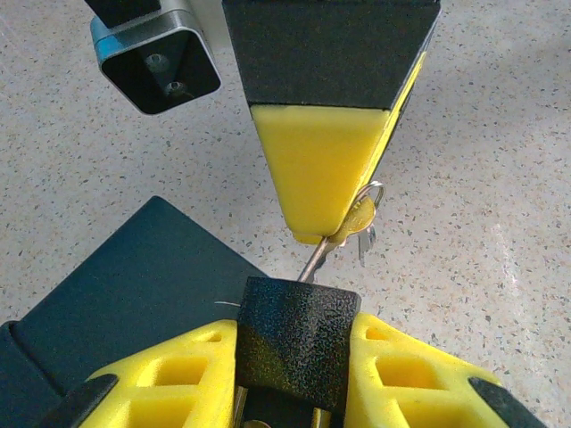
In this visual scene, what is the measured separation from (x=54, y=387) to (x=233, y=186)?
0.19m

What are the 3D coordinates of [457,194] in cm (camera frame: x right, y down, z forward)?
(12.7, -1.4, 25.5)

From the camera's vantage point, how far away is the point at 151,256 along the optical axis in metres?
0.12

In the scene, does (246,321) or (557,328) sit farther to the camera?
(557,328)

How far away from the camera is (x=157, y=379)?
0.224 ft

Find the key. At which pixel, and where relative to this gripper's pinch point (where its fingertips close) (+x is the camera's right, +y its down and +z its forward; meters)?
(355, 223), offset (0.021, -0.031, 0.015)

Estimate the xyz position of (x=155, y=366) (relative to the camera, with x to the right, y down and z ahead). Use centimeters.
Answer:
(-2.6, 3.0, 6.8)

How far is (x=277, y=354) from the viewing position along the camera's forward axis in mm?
84

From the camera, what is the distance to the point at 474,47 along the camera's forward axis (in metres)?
0.32

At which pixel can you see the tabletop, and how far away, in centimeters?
[500, 178], 25.9 centimeters

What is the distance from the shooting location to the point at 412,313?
0.22 m

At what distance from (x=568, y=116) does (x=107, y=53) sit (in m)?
0.33

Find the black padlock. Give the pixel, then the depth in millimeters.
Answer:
(294, 343), 84 millimeters

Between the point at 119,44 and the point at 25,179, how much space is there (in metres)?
0.23

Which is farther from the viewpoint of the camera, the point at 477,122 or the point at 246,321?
the point at 477,122

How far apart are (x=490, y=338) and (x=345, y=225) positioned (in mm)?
164

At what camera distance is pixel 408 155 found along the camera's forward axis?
0.900ft

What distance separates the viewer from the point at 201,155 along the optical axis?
0.950 ft

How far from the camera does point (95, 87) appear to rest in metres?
0.34

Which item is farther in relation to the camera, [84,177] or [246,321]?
[84,177]

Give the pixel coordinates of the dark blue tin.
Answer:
[152,276]
